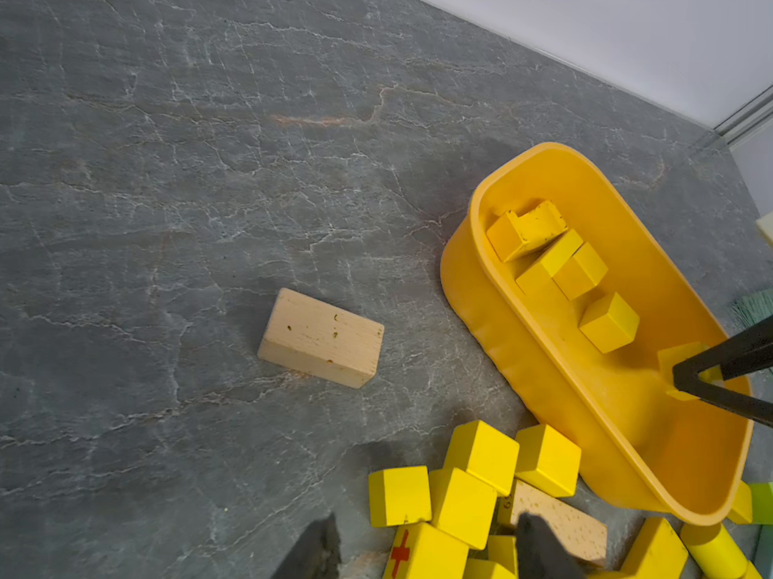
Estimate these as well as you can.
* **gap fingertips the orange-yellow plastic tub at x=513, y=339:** 6.8 inches
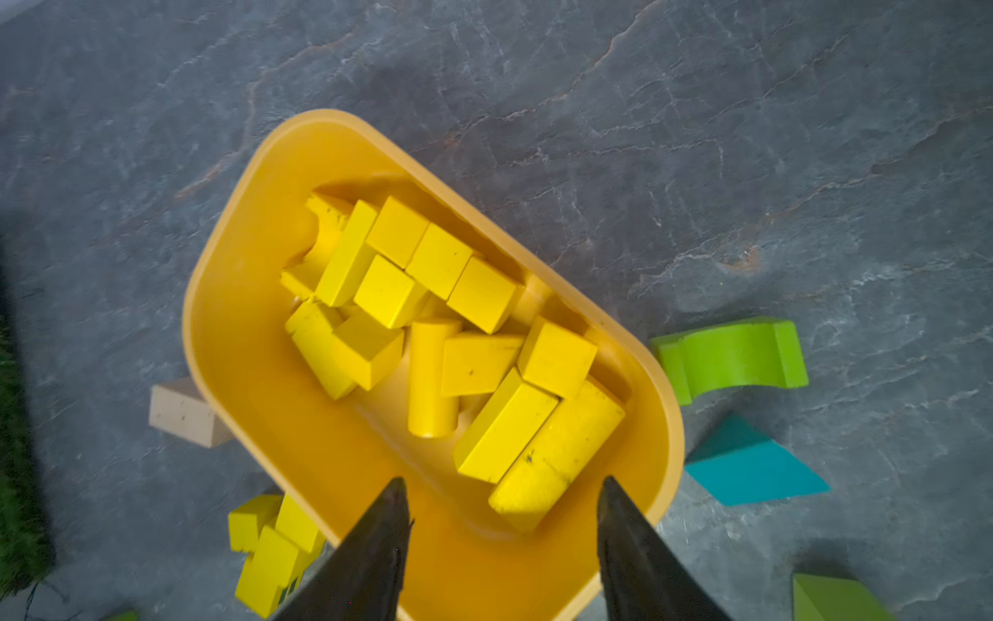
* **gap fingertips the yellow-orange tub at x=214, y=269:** 7.8 inches
